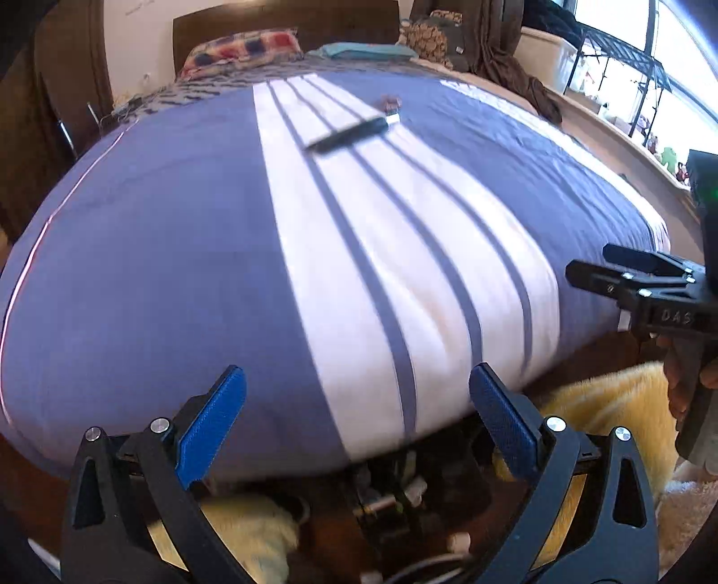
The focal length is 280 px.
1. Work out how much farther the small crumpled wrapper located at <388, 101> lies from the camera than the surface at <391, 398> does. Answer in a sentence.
The difference in camera distance, the small crumpled wrapper located at <388, 101> minus the surface at <391, 398>, is 252 millimeters.
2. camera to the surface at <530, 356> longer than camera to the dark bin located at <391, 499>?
no
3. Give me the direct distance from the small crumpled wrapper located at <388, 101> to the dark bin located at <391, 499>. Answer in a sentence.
Measured in 3D, the distance from the small crumpled wrapper located at <388, 101> to the dark bin located at <391, 499> is 760 millimeters.
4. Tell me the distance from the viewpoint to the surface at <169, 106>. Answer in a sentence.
Seen from the camera, the surface at <169, 106> lies at a depth of 598 millimeters.
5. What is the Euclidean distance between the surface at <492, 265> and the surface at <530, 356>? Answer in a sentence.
As the crow flies, the surface at <492, 265> to the surface at <530, 356> is 83 millimeters.
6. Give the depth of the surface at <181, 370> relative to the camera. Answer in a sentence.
In this image, the depth of the surface at <181, 370> is roughly 133 millimeters.
